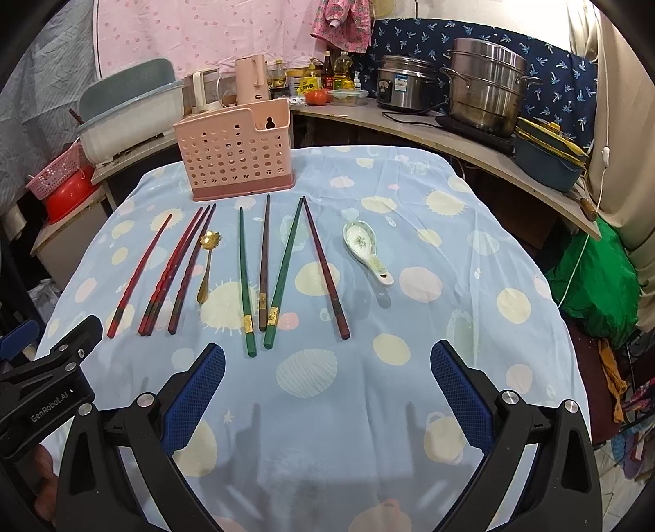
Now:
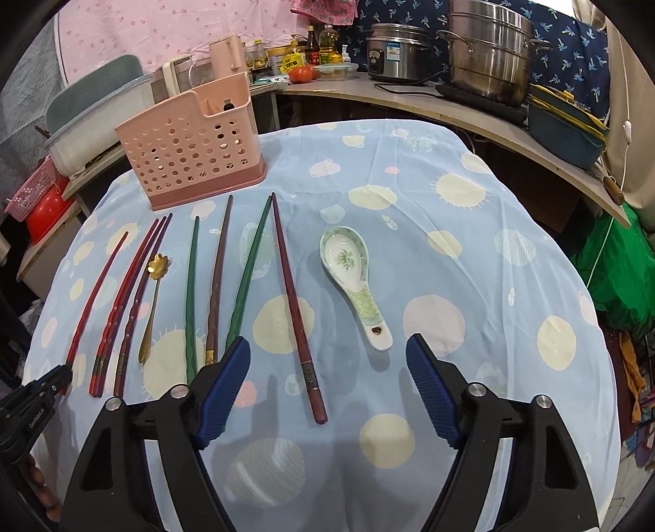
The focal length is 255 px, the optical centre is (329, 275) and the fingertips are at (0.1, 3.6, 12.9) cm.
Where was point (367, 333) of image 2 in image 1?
[378, 277]
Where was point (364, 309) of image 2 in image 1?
[375, 266]
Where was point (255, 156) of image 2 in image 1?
[289, 167]
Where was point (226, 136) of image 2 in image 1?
[269, 148]
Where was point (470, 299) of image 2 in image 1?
[445, 271]
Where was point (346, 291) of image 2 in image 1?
[361, 259]
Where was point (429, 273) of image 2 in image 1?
[417, 254]
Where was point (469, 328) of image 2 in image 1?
[445, 287]
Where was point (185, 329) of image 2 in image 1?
[240, 281]
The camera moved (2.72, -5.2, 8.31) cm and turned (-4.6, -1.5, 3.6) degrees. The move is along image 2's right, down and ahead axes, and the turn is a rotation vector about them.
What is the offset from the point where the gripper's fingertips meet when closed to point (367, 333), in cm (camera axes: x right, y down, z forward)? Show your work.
Same point in image 1: (378, 277)
Lens distortion: small
With the camera's turn undone = (378, 277) rotated by (4.6, 1.5, -3.6) degrees = (385, 253)
Shift in y = 253 - 333 = -80 px
Pixels from centre = 253 - 275 = -22 px
Depth = (focal length * move down - pixels from centre * move ahead) / shift = (255 * (-5.2) - (-22) * 8.31) / (-80) = (-1326 - (-182.82)) / (-80) = -1143.18 / (-80) = 14.3 cm
Right of the camera = (x - centre x) * depth / focal length = (367 - 329) * 14.3 / 255 = 2.1 cm
Down from the camera = (y - centre y) * depth / focal length = (333 - 275) * 14.3 / 255 = 3.3 cm
Offset = (right, down, depth) - fingertips = (2.1, 3.3, 14.3) - (0.1, 3.6, 12.9) = (2.0, -0.3, 1.4) cm
Would the fingertips close on that exact spot? maybe
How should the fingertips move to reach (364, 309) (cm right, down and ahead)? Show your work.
Same point in image 1: (375, 266)
Lens distortion: small
With the camera's turn undone = (375, 266) rotated by (4.6, 1.5, -3.6) degrees = (381, 242)
Shift in y = 242 - 309 = -67 px
Pixels from centre = 242 - 275 = -33 px
Depth = (focal length * move down - pixels from centre * move ahead) / shift = (255 * (-5.2) - (-33) * 8.31) / (-67) = (-1326 - (-274.23)) / (-67) = -1051.77 / (-67) = 15.7 cm
Right of the camera = (x - centre x) * depth / focal length = (364 - 329) * 15.7 / 255 = 2.2 cm
Down from the camera = (y - centre y) * depth / focal length = (309 - 275) * 15.7 / 255 = 2.1 cm
Offset = (right, down, depth) - fingertips = (2.2, 2.1, 15.7) - (0.1, 3.6, 12.9) = (2.1, -1.5, 2.8) cm
Would the fingertips close on that exact spot? no
